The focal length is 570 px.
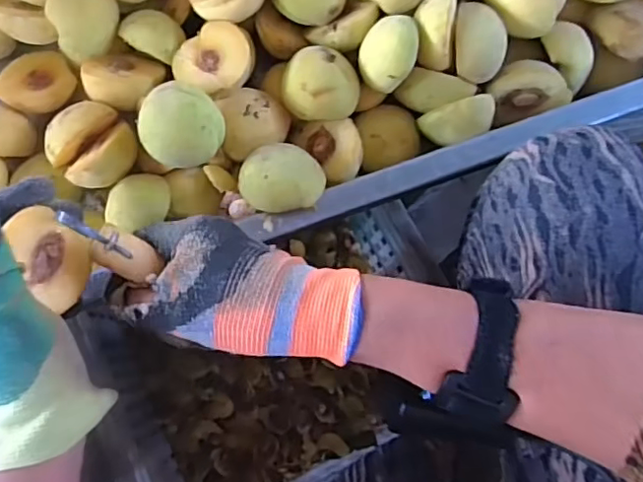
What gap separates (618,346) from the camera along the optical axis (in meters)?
0.30

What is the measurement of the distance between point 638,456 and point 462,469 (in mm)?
130

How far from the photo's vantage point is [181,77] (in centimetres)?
42.4

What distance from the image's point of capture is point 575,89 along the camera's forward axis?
471 mm

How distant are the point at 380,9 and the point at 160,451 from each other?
507 mm

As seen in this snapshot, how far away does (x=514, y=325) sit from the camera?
1.022ft

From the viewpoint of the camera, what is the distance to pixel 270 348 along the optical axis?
0.30 m

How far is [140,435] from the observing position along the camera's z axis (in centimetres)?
59.5

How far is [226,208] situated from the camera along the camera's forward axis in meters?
0.43

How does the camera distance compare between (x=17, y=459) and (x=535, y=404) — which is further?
(x=535, y=404)

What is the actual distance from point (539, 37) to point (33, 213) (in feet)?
1.29

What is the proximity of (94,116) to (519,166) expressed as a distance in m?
0.30

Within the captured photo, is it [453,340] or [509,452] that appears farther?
[509,452]

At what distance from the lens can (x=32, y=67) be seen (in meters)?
0.44

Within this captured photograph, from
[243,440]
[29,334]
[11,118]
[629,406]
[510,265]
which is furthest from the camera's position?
[243,440]

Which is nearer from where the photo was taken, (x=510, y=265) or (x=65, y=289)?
(x=65, y=289)

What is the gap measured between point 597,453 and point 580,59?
296 millimetres

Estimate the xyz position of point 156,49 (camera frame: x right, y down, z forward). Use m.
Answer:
(-0.131, -0.151, 0.426)

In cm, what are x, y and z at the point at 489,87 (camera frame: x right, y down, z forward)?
(12.9, -12.3, 46.0)

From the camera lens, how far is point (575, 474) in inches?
14.80

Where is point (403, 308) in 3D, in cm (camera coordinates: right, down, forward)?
(3.8, 3.2, 29.9)

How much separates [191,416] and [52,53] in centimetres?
44.8

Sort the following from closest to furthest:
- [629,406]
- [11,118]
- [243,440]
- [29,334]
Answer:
[29,334] → [629,406] → [11,118] → [243,440]
